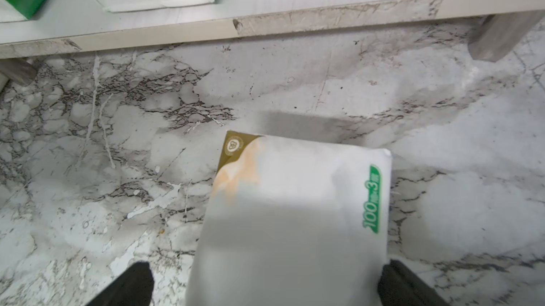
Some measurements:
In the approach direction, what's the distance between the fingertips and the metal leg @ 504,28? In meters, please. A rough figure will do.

0.10m

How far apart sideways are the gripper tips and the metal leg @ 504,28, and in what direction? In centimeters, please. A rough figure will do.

right: 15cm

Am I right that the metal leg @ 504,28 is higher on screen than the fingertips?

yes

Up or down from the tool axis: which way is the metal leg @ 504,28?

up

